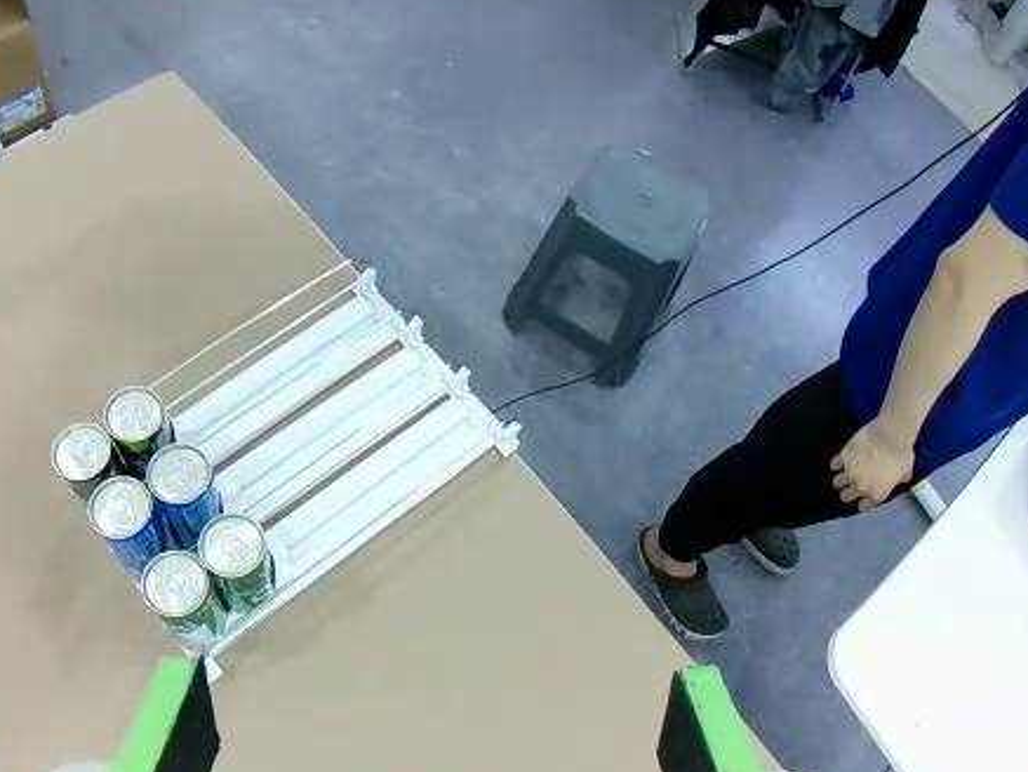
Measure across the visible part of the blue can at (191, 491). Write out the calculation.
Real span ~ 5.1 cm
Opposite edges: (157, 504), (212, 484)
Span in pixels = sqrt((212 - 157)**2 + (504 - 484)**2) = 59 px
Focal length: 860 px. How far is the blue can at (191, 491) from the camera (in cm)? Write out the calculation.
Distance from the camera = focal length * real span / span in pixels = 860 * 5.1 / 59 = 74.3 cm
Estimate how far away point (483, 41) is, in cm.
238.0
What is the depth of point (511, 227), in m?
2.080
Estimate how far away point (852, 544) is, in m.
1.704
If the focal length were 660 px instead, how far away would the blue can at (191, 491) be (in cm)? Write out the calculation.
Distance from the camera = focal length * real span / span in pixels = 660 * 5.1 / 59 = 57.1 cm
